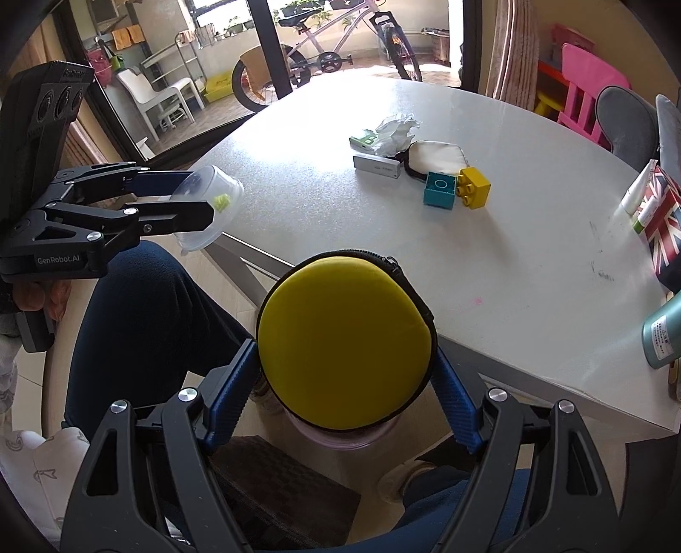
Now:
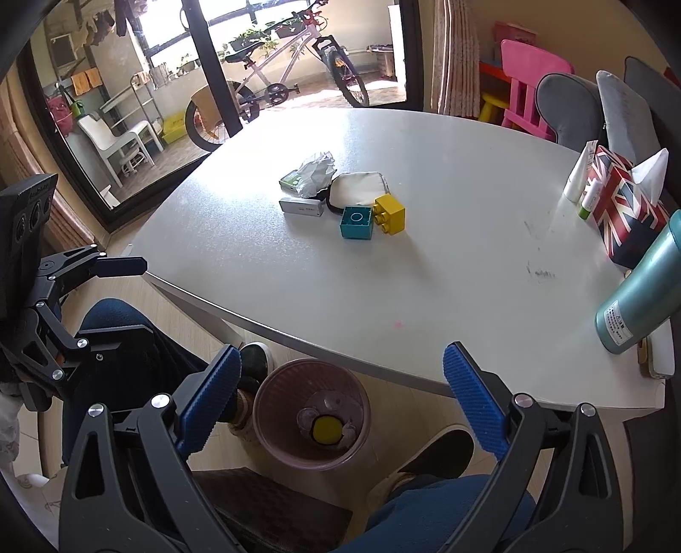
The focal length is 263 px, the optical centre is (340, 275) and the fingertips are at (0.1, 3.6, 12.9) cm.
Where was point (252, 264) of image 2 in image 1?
[319, 217]
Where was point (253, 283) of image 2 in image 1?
[320, 237]
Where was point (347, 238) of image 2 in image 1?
[427, 205]
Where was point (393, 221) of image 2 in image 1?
[478, 194]
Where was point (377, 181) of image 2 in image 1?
[456, 153]
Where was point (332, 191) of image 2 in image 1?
[411, 155]
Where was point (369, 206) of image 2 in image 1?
[453, 176]
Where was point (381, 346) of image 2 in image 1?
[459, 321]
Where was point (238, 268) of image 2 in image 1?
[302, 220]
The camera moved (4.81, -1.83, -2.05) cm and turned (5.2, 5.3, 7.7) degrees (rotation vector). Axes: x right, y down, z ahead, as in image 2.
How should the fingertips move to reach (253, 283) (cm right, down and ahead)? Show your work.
In image 1: (320, 237)
Lens distortion: too large to triangulate
Depth ≈ 27.6 cm
Right of the camera ≈ -9.5 cm
Down from the camera ≈ 0.9 cm
Offset = (right, down, depth) - fingertips = (-9.5, 0.9, 27.6) - (0.1, 3.6, 12.9) = (-9.6, -2.7, 14.7) cm
Between the fingers? no
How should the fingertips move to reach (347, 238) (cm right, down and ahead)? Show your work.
In image 1: (427, 205)
Lens distortion: too large to triangulate
Depth ≈ 29.1 cm
Right of the camera = (x - centre x) · depth / focal length = (347 - 340) · 29.1 / 263 = 0.8 cm
Down from the camera = (y - centre y) · depth / focal length = (238 - 275) · 29.1 / 263 = -4.1 cm
Offset = (right, down, depth) - fingertips = (0.8, -4.1, 29.1) - (0.1, 3.6, 12.9) = (0.7, -7.7, 16.2) cm
Between the fingers? no
